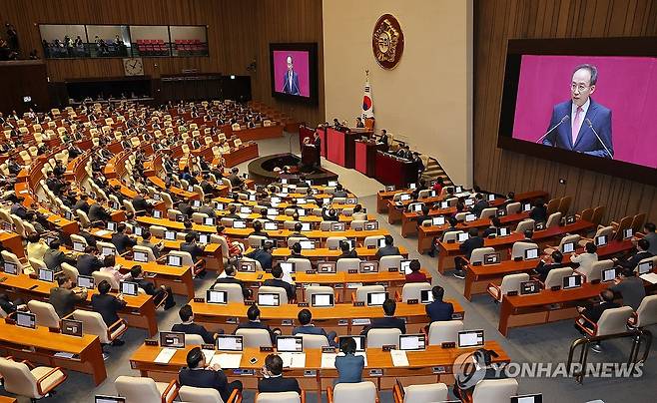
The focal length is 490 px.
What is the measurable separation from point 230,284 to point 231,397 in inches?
110

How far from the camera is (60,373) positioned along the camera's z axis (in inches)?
296

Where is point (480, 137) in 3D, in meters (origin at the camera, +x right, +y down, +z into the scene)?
(5.82, -2.46, 18.69)

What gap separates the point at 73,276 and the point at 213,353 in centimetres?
425

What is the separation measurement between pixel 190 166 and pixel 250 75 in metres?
19.0

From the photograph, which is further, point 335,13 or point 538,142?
point 335,13

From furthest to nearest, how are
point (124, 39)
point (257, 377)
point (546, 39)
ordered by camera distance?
point (124, 39)
point (546, 39)
point (257, 377)

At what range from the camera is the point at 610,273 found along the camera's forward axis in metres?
9.56

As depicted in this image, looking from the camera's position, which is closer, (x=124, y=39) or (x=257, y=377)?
(x=257, y=377)

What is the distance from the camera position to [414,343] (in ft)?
24.4

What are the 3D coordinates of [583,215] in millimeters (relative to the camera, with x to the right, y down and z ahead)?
(7372, 418, 14117)

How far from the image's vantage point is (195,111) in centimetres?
3272

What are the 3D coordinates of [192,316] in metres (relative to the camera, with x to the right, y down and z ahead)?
(-2.21, 1.87, 7.91)

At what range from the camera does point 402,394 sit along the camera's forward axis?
6668 mm

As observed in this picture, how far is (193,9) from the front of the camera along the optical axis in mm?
36094

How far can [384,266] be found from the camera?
10.6 m

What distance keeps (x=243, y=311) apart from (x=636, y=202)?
1118 centimetres

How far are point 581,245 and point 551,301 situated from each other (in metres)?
3.25

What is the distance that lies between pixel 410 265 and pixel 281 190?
929 centimetres

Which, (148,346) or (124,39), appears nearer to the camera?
(148,346)

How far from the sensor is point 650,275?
962cm

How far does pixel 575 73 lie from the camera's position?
14250 millimetres

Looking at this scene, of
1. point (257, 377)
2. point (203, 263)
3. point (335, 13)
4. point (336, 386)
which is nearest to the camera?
point (336, 386)
